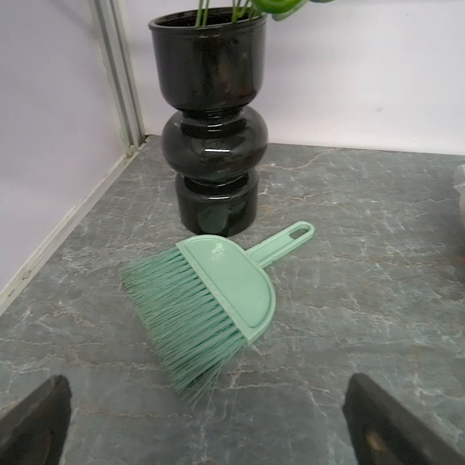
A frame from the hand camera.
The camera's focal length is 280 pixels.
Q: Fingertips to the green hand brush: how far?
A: 16.0 cm
